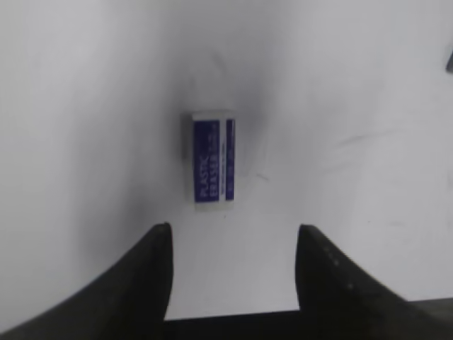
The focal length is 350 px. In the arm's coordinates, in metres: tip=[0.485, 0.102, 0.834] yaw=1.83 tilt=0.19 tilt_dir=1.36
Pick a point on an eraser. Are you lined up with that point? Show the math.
Eraser: at (211, 158)
Spot straight below the gripper: (214, 177)
Offset right in the image ≈ -0.001 m
Offset up in the image ≈ 0.011 m
Image right, in the arm's axes = (cos(yaw), sin(yaw)) = (cos(1.83), sin(1.83)) = (-0.256, 0.967)
Image up, in the arm's axes = (-sin(yaw), cos(yaw)) = (-0.967, -0.256)
Move = offset right * image right + offset up * image up = -0.001 * (-0.256, 0.967) + 0.011 * (-0.967, -0.256) = (-0.010, -0.004) m
Target = tip + move = (0.485, 0.102) + (-0.010, -0.004) = (0.475, 0.098) m
Distance to move = sqrt((-0.010)^2 + (-0.004)^2) = 0.011 m
Lined up (within 0.02 m)? 0.011 < 0.02, so yes
